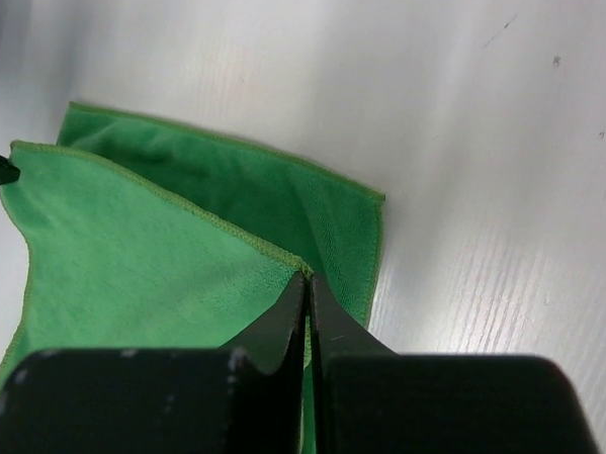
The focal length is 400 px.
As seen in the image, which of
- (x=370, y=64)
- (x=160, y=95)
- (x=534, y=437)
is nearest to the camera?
(x=534, y=437)

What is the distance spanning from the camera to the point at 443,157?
0.242 meters

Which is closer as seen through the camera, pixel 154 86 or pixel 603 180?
pixel 603 180

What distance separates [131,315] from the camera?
0.320m

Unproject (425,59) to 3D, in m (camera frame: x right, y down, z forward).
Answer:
(0.076, -0.106, 0.241)

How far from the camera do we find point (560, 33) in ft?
0.714

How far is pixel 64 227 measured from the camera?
12.58 inches

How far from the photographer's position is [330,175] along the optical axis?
0.856 ft

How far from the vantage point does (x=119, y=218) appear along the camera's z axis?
30.5 centimetres

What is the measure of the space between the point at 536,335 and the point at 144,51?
34.5 cm

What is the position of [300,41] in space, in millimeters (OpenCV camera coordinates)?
(-2, -127, 266)

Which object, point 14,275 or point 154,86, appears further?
point 14,275

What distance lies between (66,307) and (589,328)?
393 mm

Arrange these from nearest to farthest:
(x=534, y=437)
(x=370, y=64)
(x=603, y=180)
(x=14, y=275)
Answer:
(x=534, y=437) → (x=603, y=180) → (x=370, y=64) → (x=14, y=275)

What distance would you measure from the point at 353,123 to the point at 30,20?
0.307m

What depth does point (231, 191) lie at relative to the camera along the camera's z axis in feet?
0.936

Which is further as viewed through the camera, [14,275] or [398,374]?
[14,275]

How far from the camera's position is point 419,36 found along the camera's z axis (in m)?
0.242

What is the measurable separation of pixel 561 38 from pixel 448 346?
0.195 metres

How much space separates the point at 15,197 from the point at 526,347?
39.1 centimetres

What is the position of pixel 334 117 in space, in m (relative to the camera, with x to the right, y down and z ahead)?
(0.021, -0.074, 0.262)

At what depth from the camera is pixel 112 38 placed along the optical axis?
1.041 feet

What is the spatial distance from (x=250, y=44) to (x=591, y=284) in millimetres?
270
